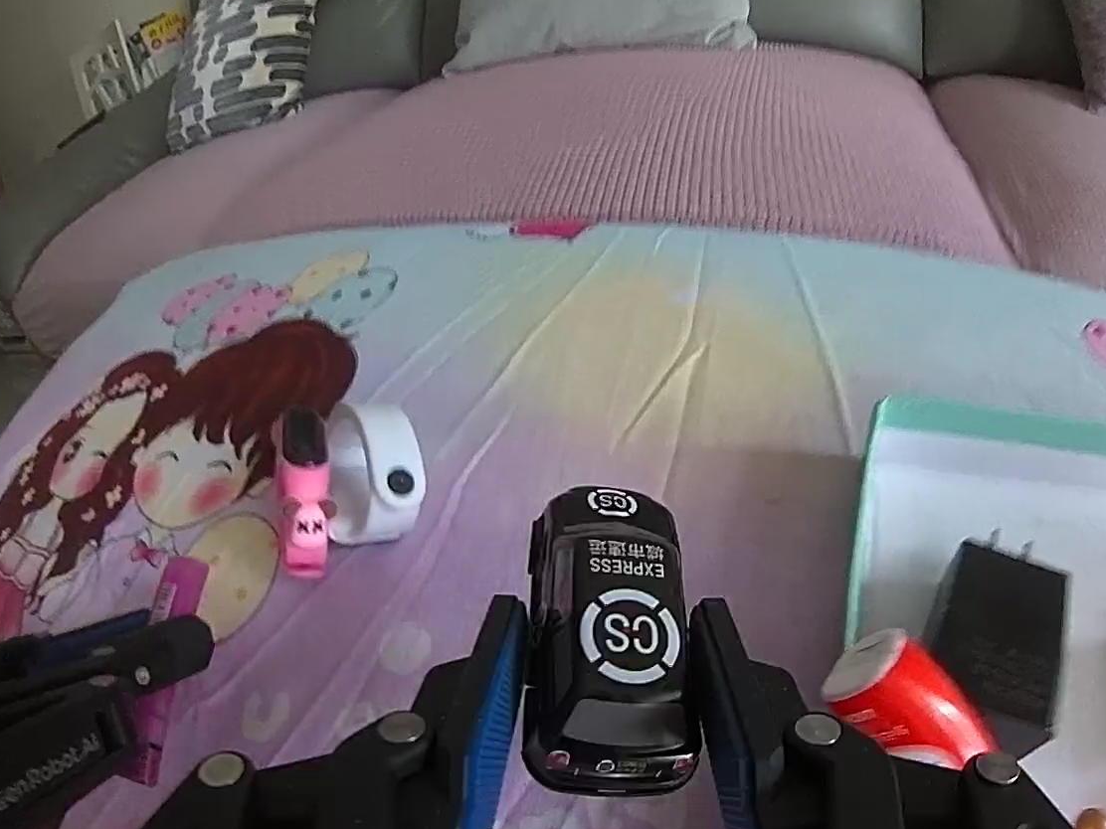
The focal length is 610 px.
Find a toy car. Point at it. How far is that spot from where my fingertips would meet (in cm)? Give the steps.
Where the fingertips would meet: pixel (605, 622), depth ~ 12.9 cm
Toy car: pixel (609, 719), depth ~ 9.5 cm
Ahead = object depth - fingertip depth = 9.5 - 12.9 = -3.4 cm
Right of the fingertips ~ 0.0 cm
Down from the fingertips ~ 0.7 cm
Total distance = sqrt(ahead**2 + right**2 + down**2) = sqrt((-3.4)**2 + 0.0**2 + 0.7**2) = 3.5 cm
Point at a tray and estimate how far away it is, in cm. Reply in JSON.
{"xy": [1100, 522], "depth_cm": 16.3}
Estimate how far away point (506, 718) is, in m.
0.095
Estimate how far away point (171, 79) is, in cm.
102.1
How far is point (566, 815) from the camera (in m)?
0.147
